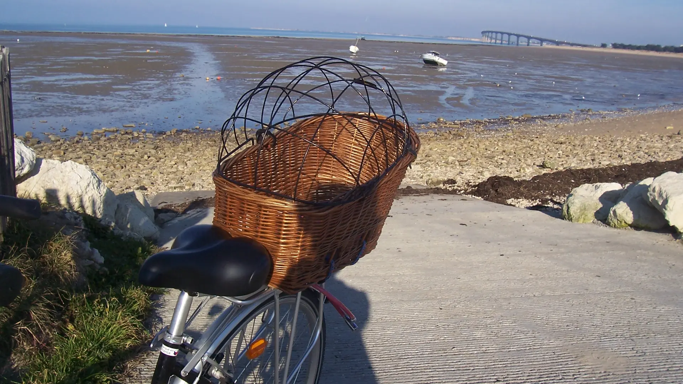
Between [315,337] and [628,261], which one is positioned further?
[628,261]

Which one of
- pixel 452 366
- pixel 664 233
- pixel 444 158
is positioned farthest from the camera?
pixel 444 158

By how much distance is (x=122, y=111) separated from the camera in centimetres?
1598

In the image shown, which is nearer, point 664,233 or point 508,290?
point 508,290

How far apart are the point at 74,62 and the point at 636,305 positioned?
29.0 meters

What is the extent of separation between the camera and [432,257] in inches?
199

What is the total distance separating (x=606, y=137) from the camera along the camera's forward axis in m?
14.7

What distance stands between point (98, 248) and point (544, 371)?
3237 millimetres

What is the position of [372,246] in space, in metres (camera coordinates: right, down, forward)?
(0.15, 0.26, 2.61)

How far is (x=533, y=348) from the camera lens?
3.46 meters

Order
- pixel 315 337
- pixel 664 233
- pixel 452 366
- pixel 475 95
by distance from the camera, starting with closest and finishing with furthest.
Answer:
pixel 315 337 < pixel 452 366 < pixel 664 233 < pixel 475 95

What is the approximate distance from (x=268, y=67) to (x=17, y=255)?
2884cm

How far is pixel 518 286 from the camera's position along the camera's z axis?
4.41 metres

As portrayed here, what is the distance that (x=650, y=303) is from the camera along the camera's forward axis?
4.09 meters

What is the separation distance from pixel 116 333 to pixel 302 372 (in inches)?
43.7

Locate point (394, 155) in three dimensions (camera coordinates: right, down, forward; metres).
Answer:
(0.28, -0.19, 2.90)

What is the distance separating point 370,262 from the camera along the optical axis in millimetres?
4910

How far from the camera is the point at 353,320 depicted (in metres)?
2.88

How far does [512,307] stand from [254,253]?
2602 mm

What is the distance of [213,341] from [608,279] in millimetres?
3640

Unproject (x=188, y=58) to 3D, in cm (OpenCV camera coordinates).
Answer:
(-971, -847, 3472)

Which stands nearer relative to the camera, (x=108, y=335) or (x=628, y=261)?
(x=108, y=335)

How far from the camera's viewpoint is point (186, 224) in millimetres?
5715
